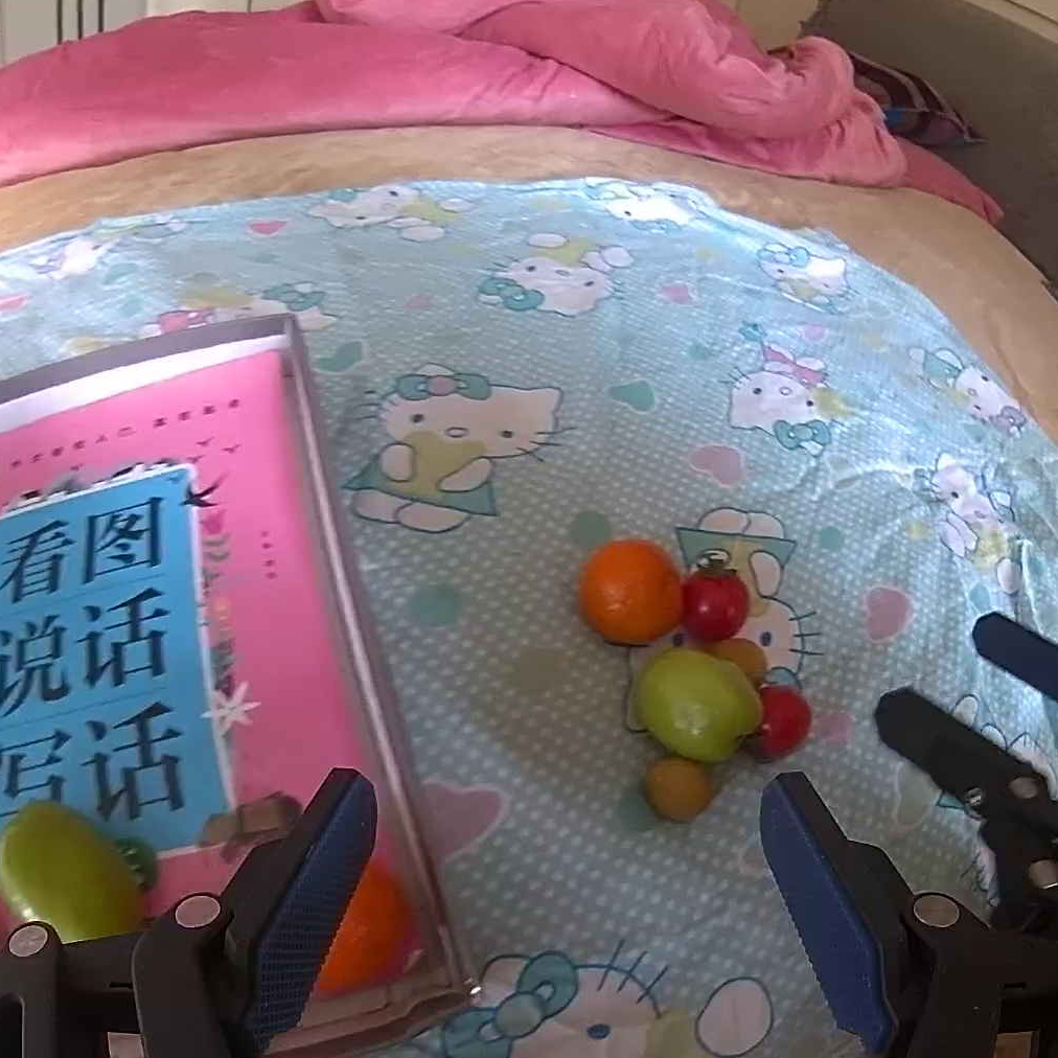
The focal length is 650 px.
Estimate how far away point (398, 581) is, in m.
0.243
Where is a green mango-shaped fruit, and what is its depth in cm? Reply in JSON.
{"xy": [62, 873], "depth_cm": 12.3}
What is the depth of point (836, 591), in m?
0.296
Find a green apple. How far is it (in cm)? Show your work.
Location: (694, 698)
Edge pixels: (651, 661), (739, 741)
Apparent size = √((739 - 651)² + (741 - 661)²) = 119 px
Actual size ≈ 4.2 cm
Distance from the camera = focal length · actual size / apparent size = 650 · 4.2 / 119 = 22.9 cm
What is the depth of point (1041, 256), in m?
1.003
